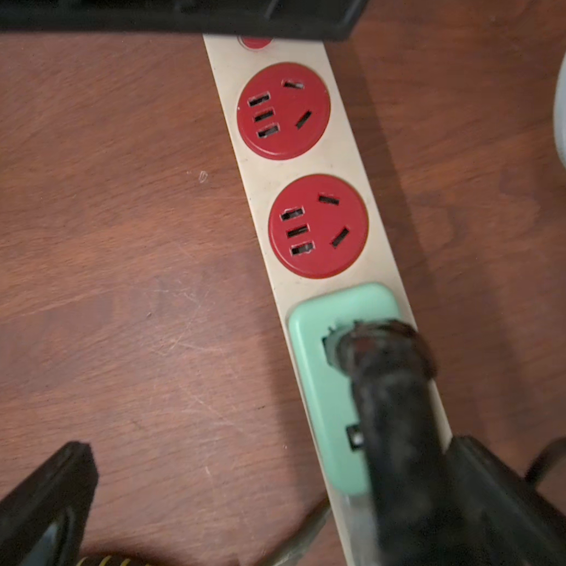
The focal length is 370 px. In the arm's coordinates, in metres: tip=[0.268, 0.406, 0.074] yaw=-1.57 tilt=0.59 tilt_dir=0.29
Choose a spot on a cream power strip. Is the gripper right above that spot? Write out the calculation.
Cream power strip: at (336, 169)
Where the gripper would land: (300, 396)
Gap right in the image ≈ 0.016 m
Gap up in the image ≈ 0.081 m
Image right, in the arm's axes = (cos(yaw), sin(yaw)) = (cos(-1.57), sin(-1.57)) = (0.001, -1.000)
Image up, in the arm's axes = (-sin(yaw), cos(yaw)) = (1.000, 0.001)
Move = gap right × image right + gap up × image up = 0.016 × (0.001, -1.000) + 0.081 × (1.000, 0.001) = (0.081, -0.016) m
Target = tip + move = (0.268, 0.406) + (0.081, -0.016) = (0.349, 0.390) m
Length of the move = √(0.081² + (-0.016)²) = 0.083 m
Lined up (within 0.02 m)? 0.083 ≥ 0.02, so no
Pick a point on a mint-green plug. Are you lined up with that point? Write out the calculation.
Mint-green plug: at (322, 363)
Where the gripper would land: (300, 396)
Gap right in the image ≈ 0.012 m
Gap up in the image ≈ 0.021 m
Image right, in the arm's axes = (cos(yaw), sin(yaw)) = (cos(-1.57), sin(-1.57)) = (0.001, -1.000)
Image up, in the arm's axes = (-sin(yaw), cos(yaw)) = (1.000, 0.001)
Move = gap right × image right + gap up × image up = 0.012 × (0.001, -1.000) + 0.021 × (1.000, 0.001) = (0.021, -0.012) m
Target = tip + move = (0.268, 0.406) + (0.021, -0.012) = (0.289, 0.394) m
Length of the move = √(0.021² + (-0.012)²) = 0.024 m
Lined up (within 0.02 m)? 0.024 ≥ 0.02, so no
